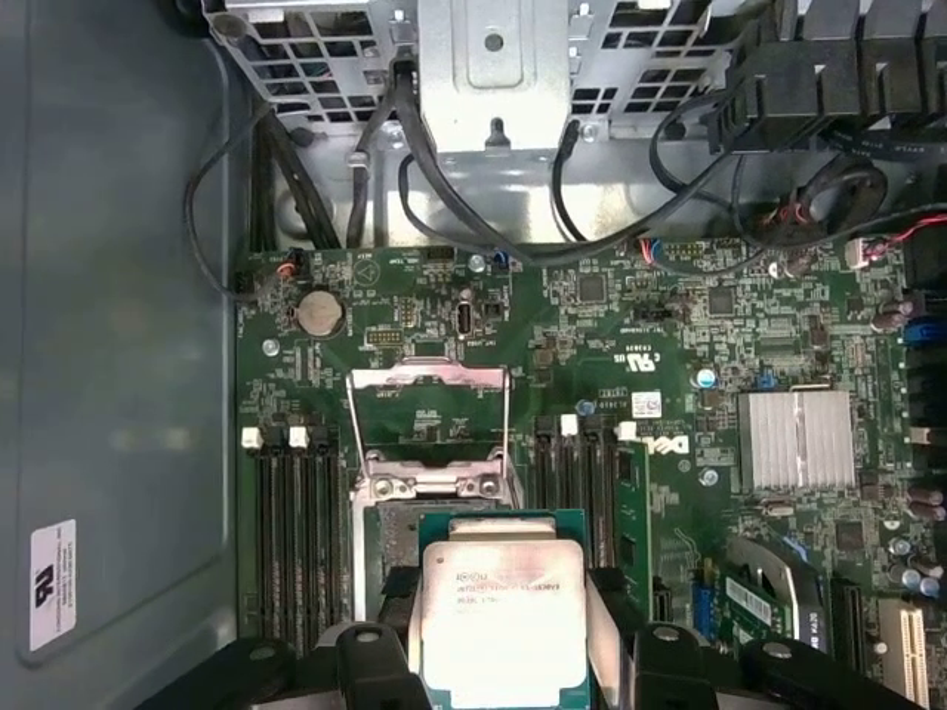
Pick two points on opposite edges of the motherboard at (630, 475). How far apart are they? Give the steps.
Actual span ≈ 30.0 cm
Edge pixels: (239, 471), (913, 479)
Span in the image = sqrt((913 - 239)^2 + (479 - 471)^2) = 674 px
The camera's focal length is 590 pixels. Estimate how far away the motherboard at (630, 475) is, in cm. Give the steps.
Distance from the camera = focal length * actual span / span in the image = 590 * 30.0 / 674 = 26.3 cm
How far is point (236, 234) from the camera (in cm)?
27.1
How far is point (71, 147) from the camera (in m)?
0.163
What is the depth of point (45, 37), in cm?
15.5
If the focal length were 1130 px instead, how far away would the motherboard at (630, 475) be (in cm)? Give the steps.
Distance from the camera = focal length * actual span / span in the image = 1130 * 30.0 / 674 = 50.3 cm
